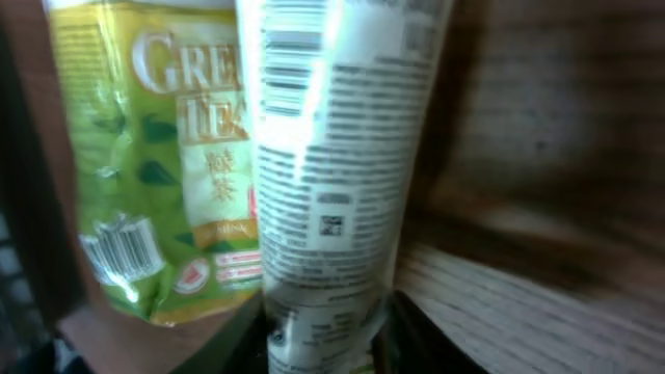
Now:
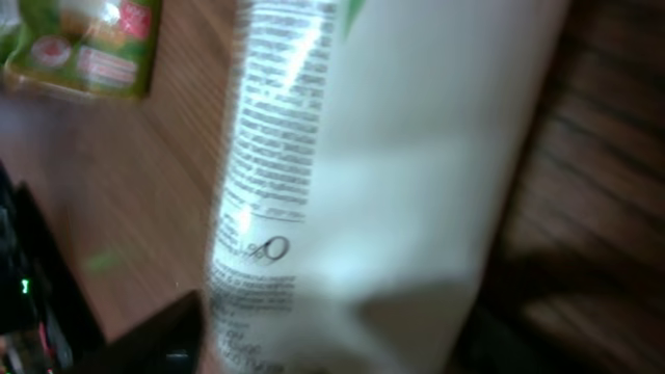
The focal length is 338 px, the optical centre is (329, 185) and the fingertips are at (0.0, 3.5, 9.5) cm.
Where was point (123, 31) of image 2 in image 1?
[252, 220]
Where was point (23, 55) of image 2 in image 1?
[169, 298]
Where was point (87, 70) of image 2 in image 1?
[229, 279]
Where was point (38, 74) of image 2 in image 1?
[186, 310]
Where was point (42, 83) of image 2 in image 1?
[192, 318]
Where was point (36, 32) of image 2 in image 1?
[178, 267]
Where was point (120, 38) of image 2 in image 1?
[251, 229]
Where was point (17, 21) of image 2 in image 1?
[160, 265]
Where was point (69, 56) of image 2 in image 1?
[208, 274]
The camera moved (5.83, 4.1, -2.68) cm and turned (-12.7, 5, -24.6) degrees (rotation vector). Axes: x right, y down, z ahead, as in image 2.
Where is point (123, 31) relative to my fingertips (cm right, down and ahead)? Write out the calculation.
Match in image 1: (252, 220)
Lens distortion: small
Without the rotation = (252, 220) rotated by (12.7, -5, 24.6) degrees = (228, 104)
Parallax in x = 228 - 123 = 105 px
Pixels from centre = 228 - 329 = -101 px
Depth = (focal length · move right - pixels from centre · move ahead) / parallax = (338 · 5.83 - (-101) · (-2.68)) / 105 = (1970.54 - 270.68) / 105 = 1699.86 / 105 = 16.2 cm
Right of the camera ≈ -10.0 cm
Down from the camera ≈ -7.5 cm
From the fingertips = (right, down, depth) - fingertips = (-10.0, -7.5, 16.2) - (0.0, 3.5, 9.5) = (-10.0, -11.0, 6.7) cm
Between the fingers? no
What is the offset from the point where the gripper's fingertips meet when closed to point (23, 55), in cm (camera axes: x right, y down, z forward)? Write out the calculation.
Match in image 1: (169, 298)
Lens distortion: small
Without the rotation = (169, 298) rotated by (12.7, -5, 24.6) degrees = (119, 141)
Parallax in x = 119 - 23 = 96 px
Pixels from centre = 119 - 329 = -210 px
Depth = (focal length · move right - pixels from centre · move ahead) / parallax = (338 · 5.83 - (-210) · (-2.68)) / 96 = (1970.54 - 562.8) / 96 = 1407.74 / 96 = 14.7 cm
Right of the camera ≈ -13.5 cm
Down from the camera ≈ -5.7 cm
From the fingertips = (right, down, depth) - fingertips = (-13.5, -5.7, 14.7) - (0.0, 3.5, 9.5) = (-13.5, -9.2, 5.2) cm
Between the fingers? no
